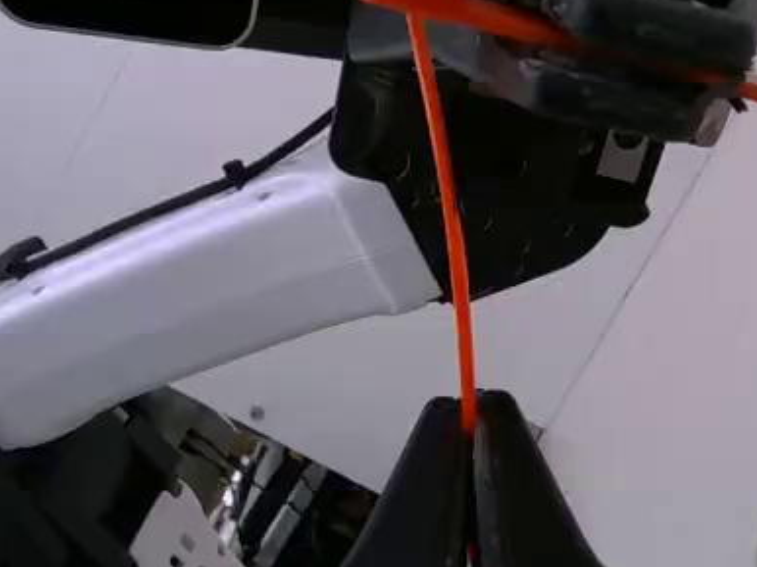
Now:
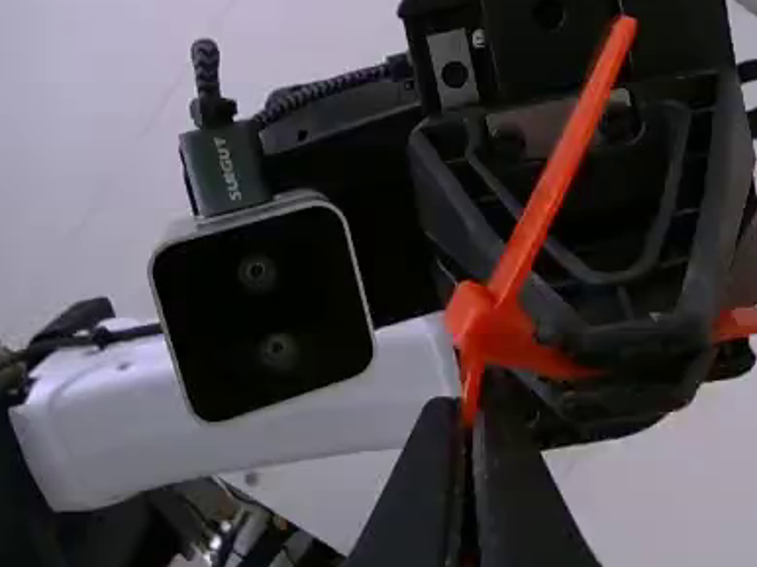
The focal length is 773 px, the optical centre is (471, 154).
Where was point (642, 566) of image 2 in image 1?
[646, 475]
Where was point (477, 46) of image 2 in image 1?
moved
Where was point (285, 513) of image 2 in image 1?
[293, 445]
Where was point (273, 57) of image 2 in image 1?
out of view
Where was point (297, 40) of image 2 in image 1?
out of view
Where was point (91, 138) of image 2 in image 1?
[63, 84]
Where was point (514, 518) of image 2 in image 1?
on the gripper
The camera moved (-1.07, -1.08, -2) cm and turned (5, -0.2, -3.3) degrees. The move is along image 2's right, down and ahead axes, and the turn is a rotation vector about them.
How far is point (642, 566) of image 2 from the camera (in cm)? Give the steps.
Match in image 1: (646, 475)
Lens distortion: small
Without the rotation = (646, 475) rotated by (-5, 0.2, 3.3) degrees = (635, 568)
Shift in x = 635 - 642 = -7 px, too small to triangulate
Depth by eye ~ 64.6 cm
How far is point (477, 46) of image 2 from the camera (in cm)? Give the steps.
Match in image 1: it moved, so can't triangulate
Depth by eye ~ 17.1 cm
